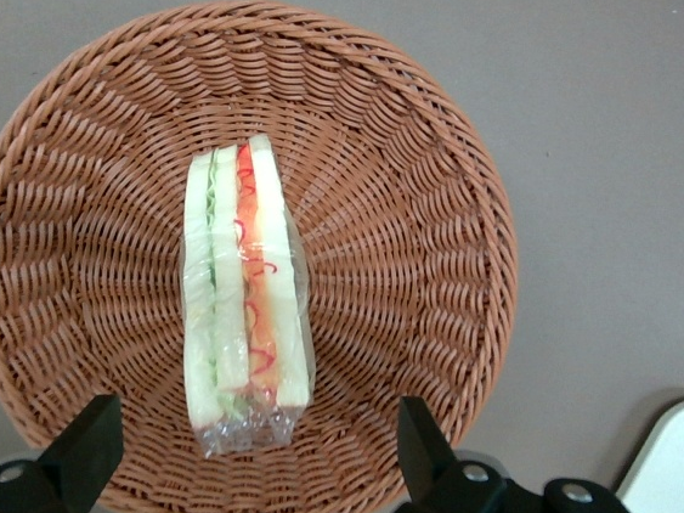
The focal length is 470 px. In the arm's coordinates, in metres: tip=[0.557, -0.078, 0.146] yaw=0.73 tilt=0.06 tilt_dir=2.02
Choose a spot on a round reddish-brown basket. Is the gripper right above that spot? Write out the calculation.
Round reddish-brown basket: pixel (396, 197)
Spot straight below the gripper: (265, 385)
Offset right in the picture ≈ 0.075 m
Offset up in the picture ≈ 0.071 m
Picture right, in the arm's axes = (cos(yaw), sin(yaw)) = (cos(0.73), sin(0.73)) = (0.745, 0.667)
Picture up, in the arm's axes = (-sin(yaw), cos(yaw)) = (-0.667, 0.745)
Move = offset right × picture right + offset up × picture up = 0.075 × (0.745, 0.667) + 0.071 × (-0.667, 0.745) = (0.009, 0.103) m
Goal = tip + move = (0.557, -0.078) + (0.009, 0.103) = (0.566, 0.025) m
Length of the move = √(0.009² + 0.103²) = 0.103 m
Lined up (within 0.02 m)? 0.103 ≥ 0.02, so no
